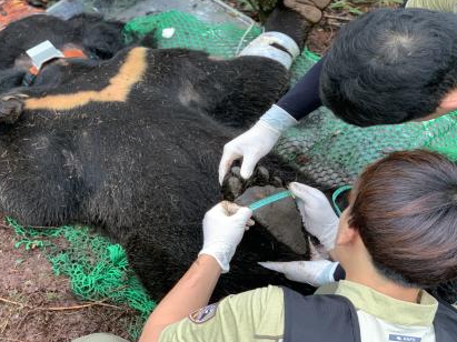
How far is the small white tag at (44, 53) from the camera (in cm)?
338.7
